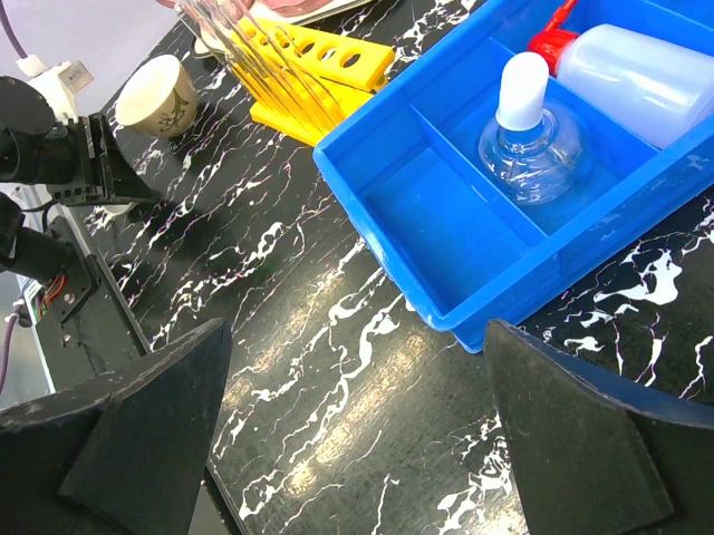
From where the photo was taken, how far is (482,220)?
35.9 cm

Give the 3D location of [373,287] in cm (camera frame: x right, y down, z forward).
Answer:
(1.0, 1.3, 38.8)

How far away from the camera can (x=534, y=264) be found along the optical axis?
24.7cm

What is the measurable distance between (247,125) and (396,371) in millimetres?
384

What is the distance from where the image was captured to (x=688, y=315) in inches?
10.91

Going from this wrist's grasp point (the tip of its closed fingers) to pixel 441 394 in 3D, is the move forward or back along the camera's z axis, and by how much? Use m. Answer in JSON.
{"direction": "forward", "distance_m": 0.178}

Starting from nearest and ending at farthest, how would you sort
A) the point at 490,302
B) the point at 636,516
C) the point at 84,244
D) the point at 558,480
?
the point at 636,516 → the point at 558,480 → the point at 490,302 → the point at 84,244

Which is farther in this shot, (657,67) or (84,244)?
(84,244)

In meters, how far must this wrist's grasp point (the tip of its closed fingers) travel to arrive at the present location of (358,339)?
0.229

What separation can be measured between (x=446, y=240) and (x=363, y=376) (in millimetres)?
133

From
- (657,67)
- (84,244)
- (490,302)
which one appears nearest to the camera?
(490,302)

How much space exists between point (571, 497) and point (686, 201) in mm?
288

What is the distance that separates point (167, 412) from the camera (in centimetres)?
10.0

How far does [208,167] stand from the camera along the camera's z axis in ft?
1.846

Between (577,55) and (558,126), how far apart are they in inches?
2.74

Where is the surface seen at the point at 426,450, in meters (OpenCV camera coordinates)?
(0.047, 0.130, 0.316)

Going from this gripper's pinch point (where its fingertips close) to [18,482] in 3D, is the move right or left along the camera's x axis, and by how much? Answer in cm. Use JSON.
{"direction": "left", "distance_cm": 4.4}

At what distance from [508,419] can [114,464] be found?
0.099 metres

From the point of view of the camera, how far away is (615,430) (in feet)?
0.239

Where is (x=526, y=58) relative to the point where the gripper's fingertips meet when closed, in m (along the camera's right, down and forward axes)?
(0.100, -0.147, 0.109)

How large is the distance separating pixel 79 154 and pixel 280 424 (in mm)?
369

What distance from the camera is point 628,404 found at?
0.076 metres

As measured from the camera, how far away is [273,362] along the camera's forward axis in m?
0.405

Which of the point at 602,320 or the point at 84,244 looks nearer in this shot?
the point at 602,320

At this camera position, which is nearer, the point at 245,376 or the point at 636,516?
the point at 636,516

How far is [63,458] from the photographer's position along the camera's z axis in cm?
6.5

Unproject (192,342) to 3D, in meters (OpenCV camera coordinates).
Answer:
(-0.046, 0.019, 0.118)
